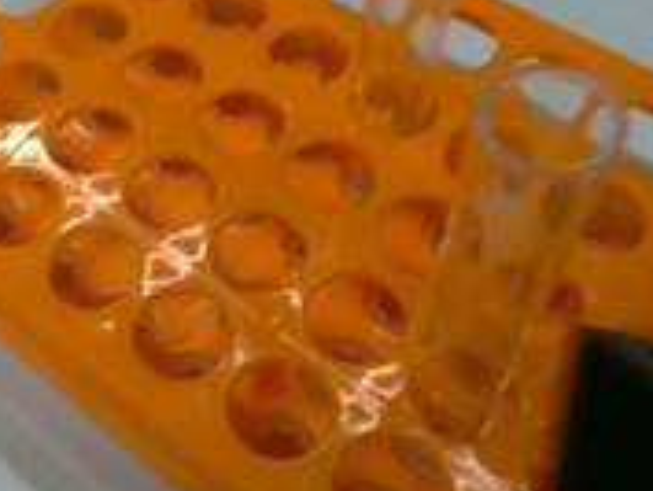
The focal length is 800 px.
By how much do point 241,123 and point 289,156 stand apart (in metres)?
0.02

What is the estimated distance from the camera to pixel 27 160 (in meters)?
0.16

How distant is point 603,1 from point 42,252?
7.38 inches

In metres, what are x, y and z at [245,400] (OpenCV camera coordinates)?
(-0.014, 0.027, 0.140)

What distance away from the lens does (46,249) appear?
14.9 centimetres

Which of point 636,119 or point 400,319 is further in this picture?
point 636,119

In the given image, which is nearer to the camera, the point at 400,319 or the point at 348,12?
the point at 400,319

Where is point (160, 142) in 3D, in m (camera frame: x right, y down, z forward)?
(-0.034, -0.021, 0.165)

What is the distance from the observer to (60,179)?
158mm

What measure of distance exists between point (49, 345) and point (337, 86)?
0.264 ft

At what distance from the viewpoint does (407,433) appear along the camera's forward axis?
138 mm

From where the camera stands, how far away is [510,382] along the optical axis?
14.3cm

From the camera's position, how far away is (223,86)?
0.568 feet

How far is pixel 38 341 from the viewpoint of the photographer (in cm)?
14.4

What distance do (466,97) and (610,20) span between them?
10.2 centimetres

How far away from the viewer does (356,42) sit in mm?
181

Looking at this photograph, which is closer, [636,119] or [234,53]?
[234,53]

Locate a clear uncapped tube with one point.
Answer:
(503, 230)
